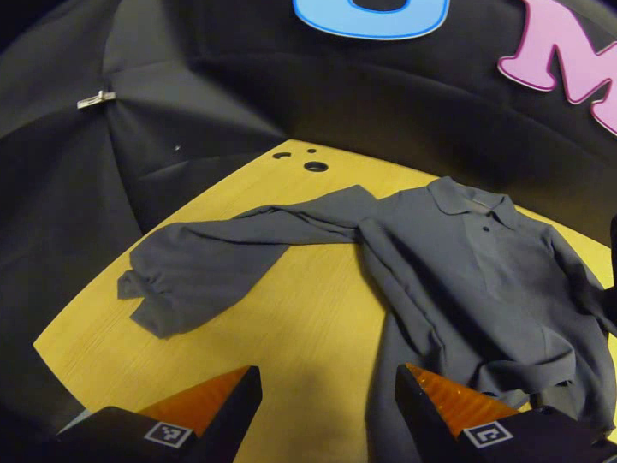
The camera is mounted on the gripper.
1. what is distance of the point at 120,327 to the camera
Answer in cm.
25.1 cm
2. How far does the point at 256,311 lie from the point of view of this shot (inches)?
11.7 in
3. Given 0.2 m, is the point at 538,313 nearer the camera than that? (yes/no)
no
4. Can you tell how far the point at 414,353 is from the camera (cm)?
24.5 cm
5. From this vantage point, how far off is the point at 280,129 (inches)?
27.6 in
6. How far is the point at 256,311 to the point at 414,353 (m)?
0.183 m
